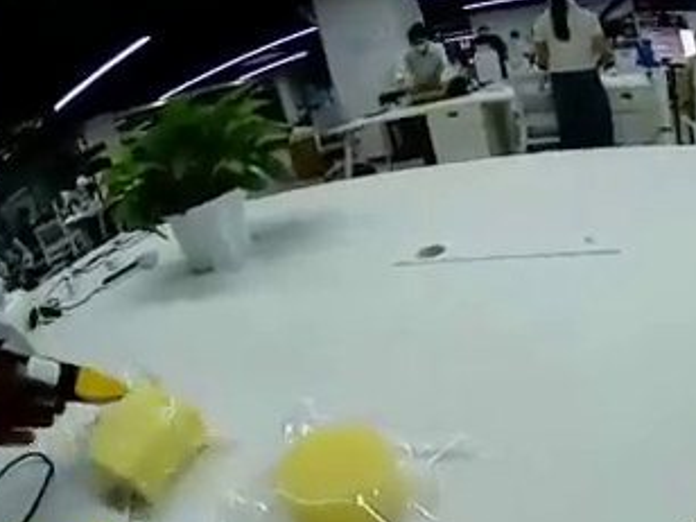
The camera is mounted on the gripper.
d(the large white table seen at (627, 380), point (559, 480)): 10.8 cm
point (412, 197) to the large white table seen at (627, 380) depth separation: 64.2 cm
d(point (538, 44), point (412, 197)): 209.8 cm
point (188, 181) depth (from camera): 81.1 cm
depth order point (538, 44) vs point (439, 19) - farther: point (439, 19)
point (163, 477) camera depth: 34.4 cm
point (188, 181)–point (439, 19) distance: 583.2 cm
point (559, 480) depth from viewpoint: 24.3 cm
